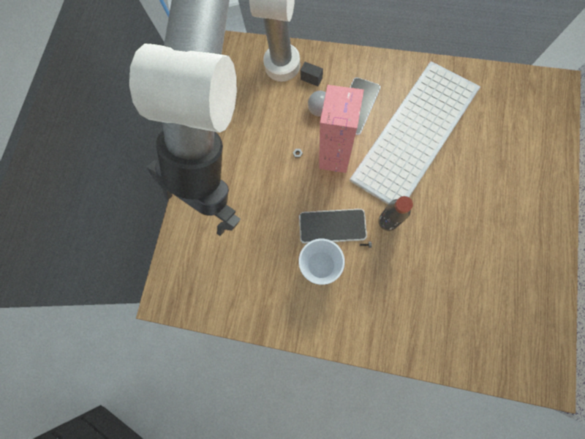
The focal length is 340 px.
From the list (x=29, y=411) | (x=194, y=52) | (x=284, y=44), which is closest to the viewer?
(x=194, y=52)

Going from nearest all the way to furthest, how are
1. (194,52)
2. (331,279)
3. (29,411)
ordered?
1. (194,52)
2. (331,279)
3. (29,411)

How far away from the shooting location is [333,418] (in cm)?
139.8

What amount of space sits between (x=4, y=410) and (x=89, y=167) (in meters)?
1.439

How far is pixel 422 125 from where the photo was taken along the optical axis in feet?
2.548

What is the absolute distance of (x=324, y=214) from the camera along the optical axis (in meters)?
0.752

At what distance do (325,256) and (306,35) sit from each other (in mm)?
790

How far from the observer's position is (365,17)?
3.310ft

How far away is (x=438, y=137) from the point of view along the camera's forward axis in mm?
765

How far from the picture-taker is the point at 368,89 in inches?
32.01

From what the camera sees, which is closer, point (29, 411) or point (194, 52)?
point (194, 52)

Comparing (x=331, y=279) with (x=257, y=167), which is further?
(x=257, y=167)

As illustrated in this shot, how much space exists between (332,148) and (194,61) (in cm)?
41.6

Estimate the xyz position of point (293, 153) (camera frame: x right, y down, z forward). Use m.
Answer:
(0.003, -0.154, 0.788)

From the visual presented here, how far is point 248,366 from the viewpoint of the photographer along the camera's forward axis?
1467 millimetres

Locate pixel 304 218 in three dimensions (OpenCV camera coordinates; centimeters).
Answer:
(2.7, -0.2, 75.3)

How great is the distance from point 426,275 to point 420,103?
0.393 m

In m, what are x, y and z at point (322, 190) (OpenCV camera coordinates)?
(0.069, -0.066, 0.773)

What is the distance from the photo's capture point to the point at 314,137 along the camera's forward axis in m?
0.804

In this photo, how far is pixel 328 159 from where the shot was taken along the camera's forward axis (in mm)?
724

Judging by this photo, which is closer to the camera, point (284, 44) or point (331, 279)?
point (331, 279)

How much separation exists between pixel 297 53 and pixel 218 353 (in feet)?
4.061

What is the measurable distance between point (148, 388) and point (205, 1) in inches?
62.79
